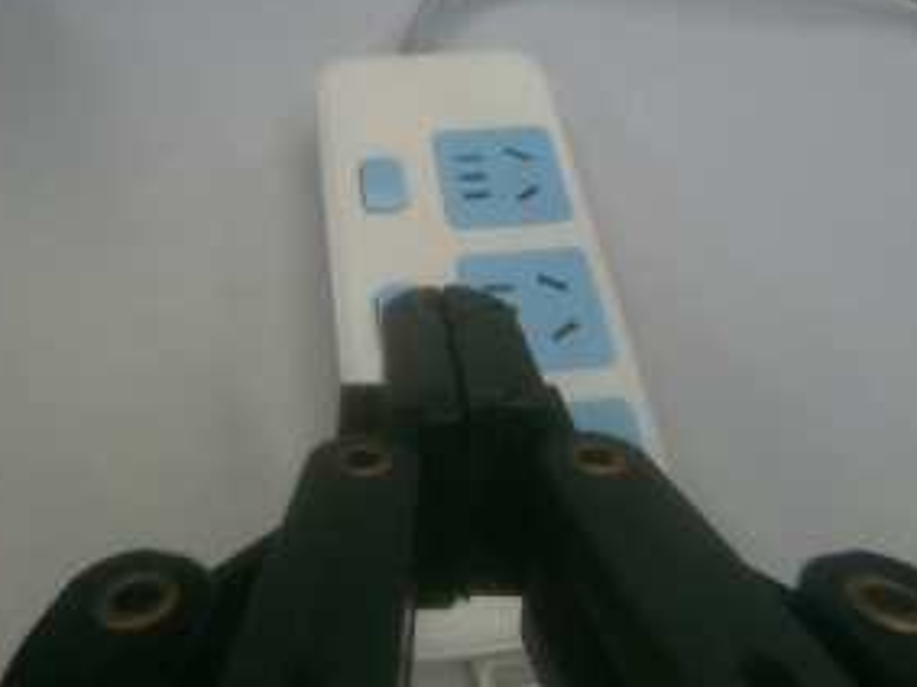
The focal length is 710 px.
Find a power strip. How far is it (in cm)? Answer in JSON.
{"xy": [458, 209], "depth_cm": 18.8}
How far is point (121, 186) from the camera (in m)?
0.223
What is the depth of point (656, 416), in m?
0.194
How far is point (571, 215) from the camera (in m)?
0.189
